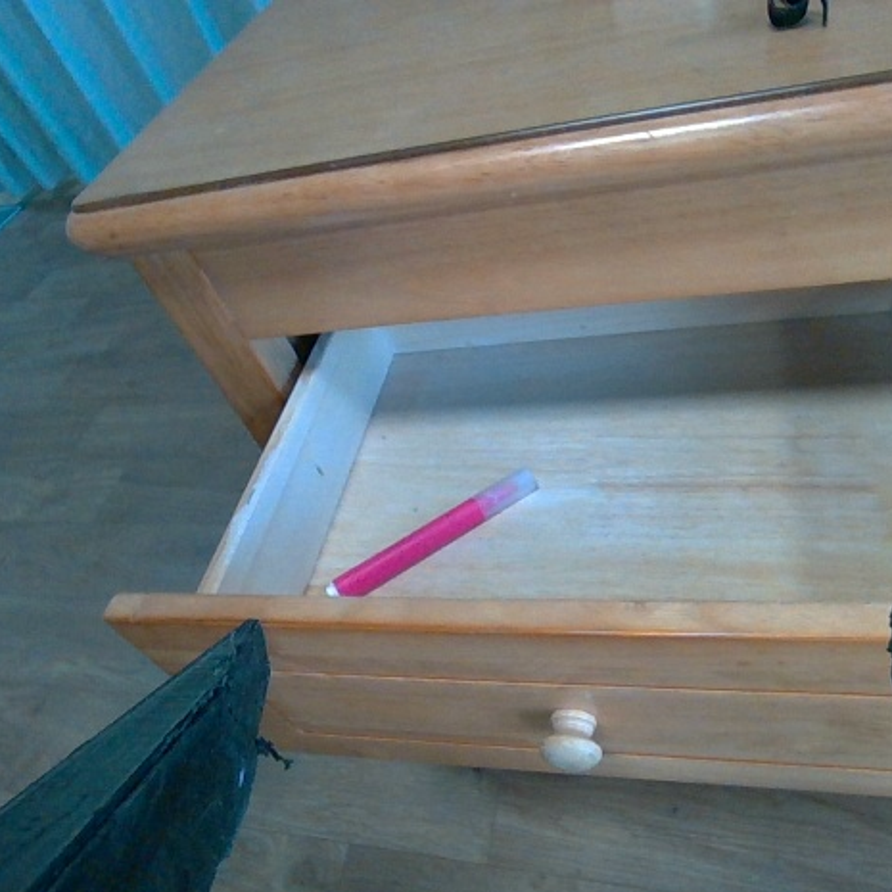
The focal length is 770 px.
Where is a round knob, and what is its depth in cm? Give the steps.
Position in the image: (574, 737)
Opposite edges: (571, 708), (571, 774)
Apparent span = 774 − 708 = 66 px
True span ≈ 2.5 cm
Distance = focal length × true span ÷ apparent span = 770 × 2.5 ÷ 66 = 29.2 cm
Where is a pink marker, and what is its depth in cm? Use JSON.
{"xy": [430, 536], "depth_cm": 42.1}
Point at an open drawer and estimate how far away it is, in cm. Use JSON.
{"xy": [657, 643], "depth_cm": 24.9}
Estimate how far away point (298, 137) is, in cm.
35.3
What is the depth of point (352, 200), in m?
0.324
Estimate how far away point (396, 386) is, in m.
0.526
